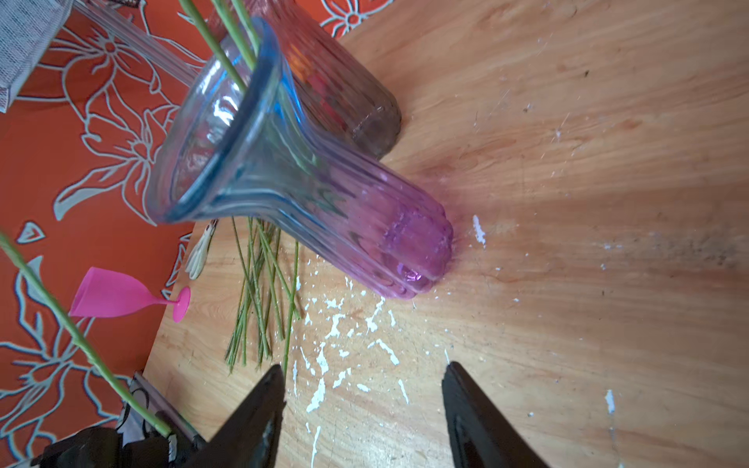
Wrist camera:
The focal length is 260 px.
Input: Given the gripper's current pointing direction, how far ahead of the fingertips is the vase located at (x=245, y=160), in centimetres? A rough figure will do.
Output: 4cm.
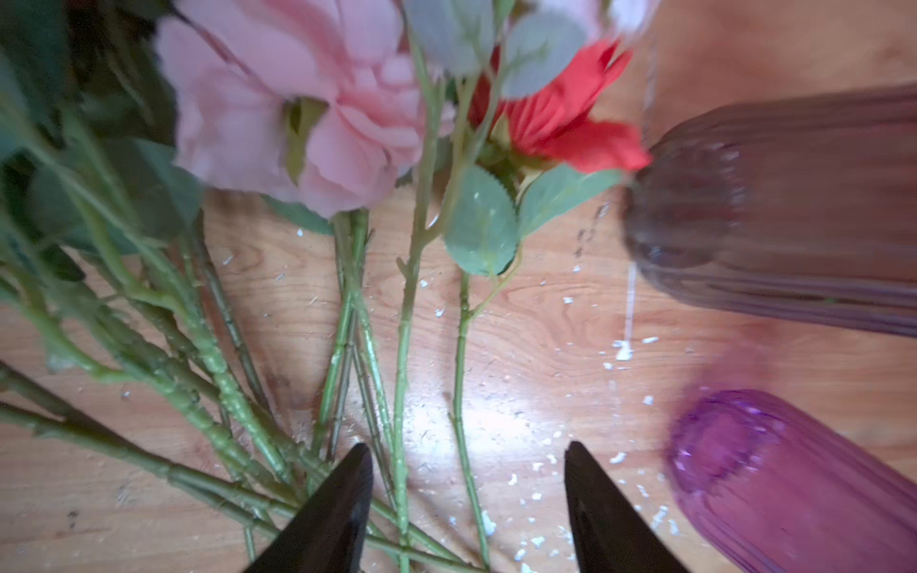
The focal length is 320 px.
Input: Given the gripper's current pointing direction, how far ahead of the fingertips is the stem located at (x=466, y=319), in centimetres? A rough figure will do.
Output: 8cm.
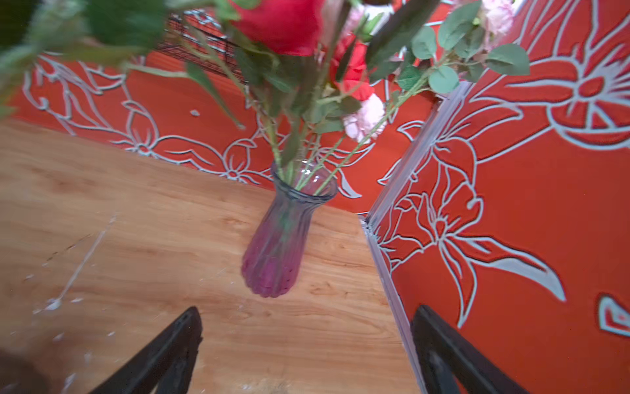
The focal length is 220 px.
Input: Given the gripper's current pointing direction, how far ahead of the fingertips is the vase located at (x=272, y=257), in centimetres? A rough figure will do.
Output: 21cm.
